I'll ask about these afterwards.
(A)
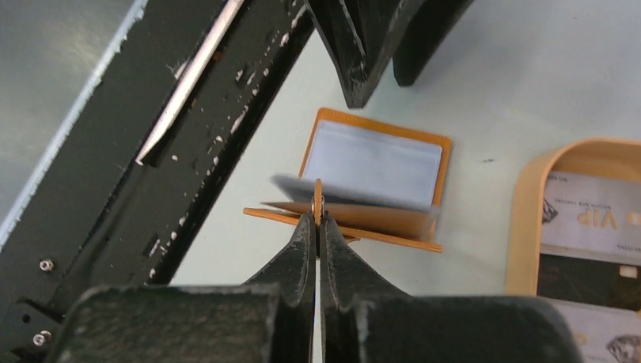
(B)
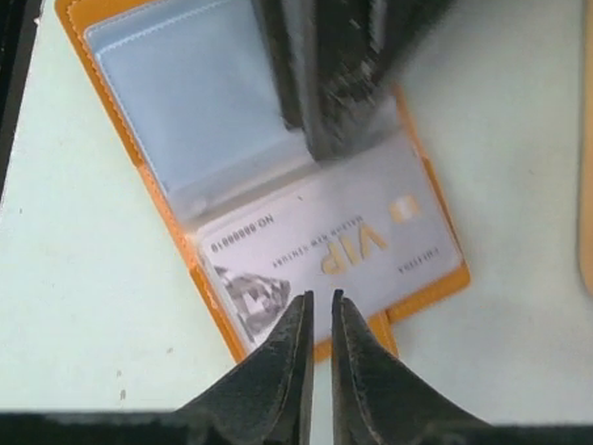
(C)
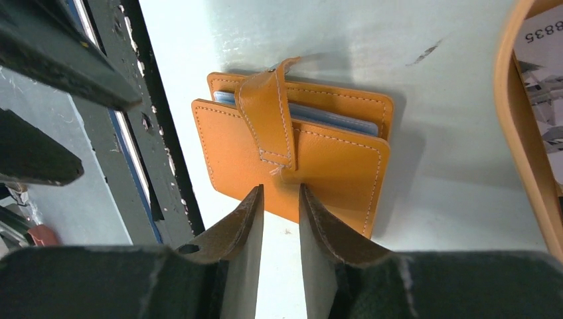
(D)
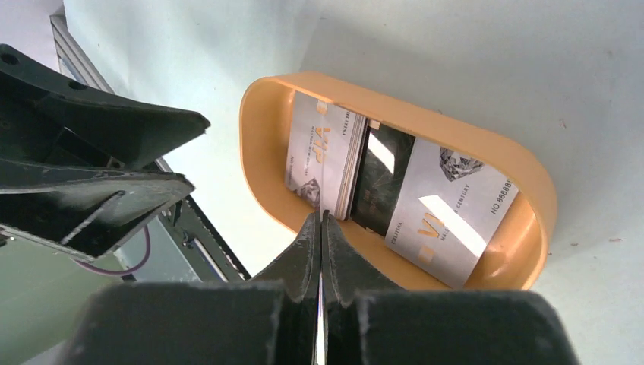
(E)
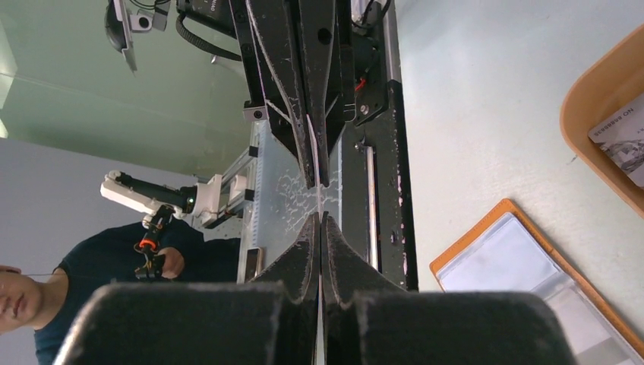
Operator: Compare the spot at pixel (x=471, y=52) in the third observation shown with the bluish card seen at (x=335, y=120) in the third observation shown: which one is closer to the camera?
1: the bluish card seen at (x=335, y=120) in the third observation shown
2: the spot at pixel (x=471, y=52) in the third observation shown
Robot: 2
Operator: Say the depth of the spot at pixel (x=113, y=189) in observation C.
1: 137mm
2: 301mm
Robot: 2
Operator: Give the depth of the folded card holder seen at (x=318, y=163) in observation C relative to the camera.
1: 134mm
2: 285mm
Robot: 1
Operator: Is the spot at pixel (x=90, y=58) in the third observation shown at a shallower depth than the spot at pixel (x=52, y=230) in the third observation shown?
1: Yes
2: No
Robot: 1
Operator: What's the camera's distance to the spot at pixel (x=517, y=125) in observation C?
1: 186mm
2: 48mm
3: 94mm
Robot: 3
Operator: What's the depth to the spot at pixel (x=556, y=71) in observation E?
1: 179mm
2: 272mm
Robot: 2
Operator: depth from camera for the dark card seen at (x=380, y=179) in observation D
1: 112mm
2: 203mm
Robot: 2
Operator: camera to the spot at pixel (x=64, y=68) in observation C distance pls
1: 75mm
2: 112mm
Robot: 1
